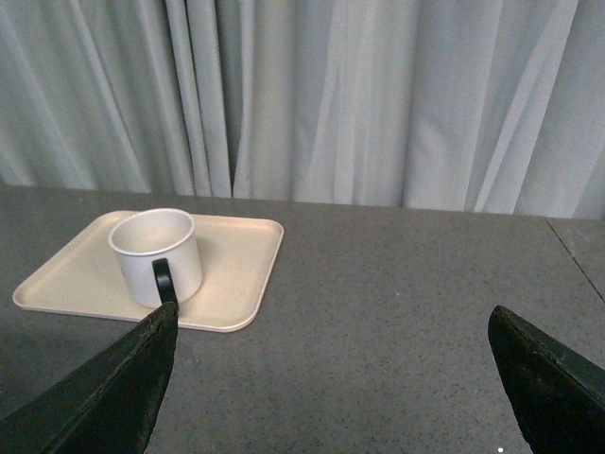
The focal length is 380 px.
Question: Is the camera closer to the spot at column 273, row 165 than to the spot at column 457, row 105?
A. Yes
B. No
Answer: B

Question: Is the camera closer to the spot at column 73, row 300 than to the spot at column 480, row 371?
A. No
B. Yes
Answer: A

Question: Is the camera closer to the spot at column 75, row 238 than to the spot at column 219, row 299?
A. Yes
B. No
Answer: B

